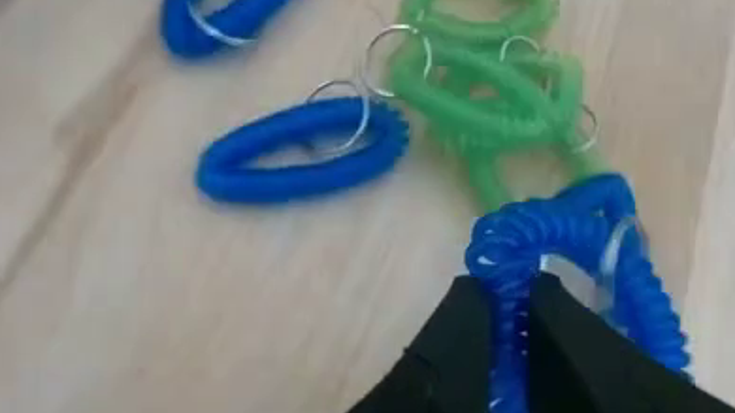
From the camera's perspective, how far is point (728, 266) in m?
0.20

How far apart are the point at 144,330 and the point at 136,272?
17 millimetres

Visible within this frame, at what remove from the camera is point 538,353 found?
8.1 centimetres

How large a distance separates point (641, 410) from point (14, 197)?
0.588 ft

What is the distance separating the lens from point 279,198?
0.613ft

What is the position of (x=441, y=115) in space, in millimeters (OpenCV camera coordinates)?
(23, -27, 182)

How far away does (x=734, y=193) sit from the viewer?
0.20 meters

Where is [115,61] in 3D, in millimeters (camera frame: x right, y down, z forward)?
(-78, -46, 200)

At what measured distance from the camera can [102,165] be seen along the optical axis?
18.9 cm

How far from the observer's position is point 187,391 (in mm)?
171

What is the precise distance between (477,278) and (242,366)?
9.5 centimetres

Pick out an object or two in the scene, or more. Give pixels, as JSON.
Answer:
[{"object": "blue keychain", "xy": [579, 270]}]

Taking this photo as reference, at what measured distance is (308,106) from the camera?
19.4 cm

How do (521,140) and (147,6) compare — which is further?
(147,6)

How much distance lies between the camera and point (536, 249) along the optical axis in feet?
0.37

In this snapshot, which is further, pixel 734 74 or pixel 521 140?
pixel 734 74

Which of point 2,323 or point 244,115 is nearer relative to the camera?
point 2,323

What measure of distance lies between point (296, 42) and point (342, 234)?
0.225ft
